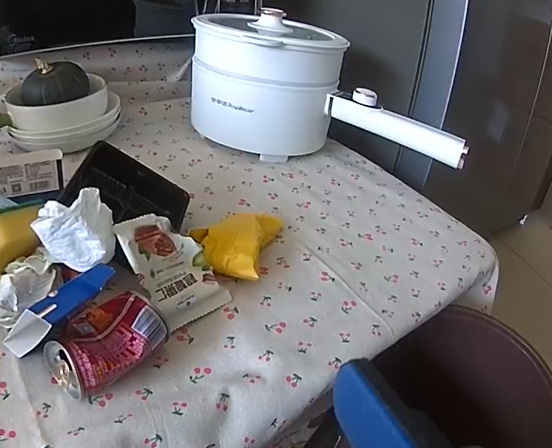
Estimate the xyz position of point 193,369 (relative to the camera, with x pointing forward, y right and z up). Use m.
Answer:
(0.333, -0.060, -0.113)

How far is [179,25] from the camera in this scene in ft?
2.305

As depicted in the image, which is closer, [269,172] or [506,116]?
[269,172]

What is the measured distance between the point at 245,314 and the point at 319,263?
4.43 inches

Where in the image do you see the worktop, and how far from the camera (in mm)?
(345, 245), 497 mm

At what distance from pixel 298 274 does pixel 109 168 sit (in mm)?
220

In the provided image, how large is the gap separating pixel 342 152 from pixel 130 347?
517 mm

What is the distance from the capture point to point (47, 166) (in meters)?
0.447

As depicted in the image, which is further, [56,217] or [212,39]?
[212,39]

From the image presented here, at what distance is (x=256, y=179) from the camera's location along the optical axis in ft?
1.941

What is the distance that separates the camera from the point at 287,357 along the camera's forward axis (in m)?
0.347

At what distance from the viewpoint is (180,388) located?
31.6 centimetres

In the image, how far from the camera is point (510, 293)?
0.998 meters

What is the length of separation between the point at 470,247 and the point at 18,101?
0.653 meters

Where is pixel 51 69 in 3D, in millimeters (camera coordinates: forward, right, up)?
(553, -305, 225)

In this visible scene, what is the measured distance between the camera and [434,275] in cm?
48.1

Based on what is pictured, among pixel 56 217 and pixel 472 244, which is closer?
pixel 56 217

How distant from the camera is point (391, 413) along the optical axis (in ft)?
0.311
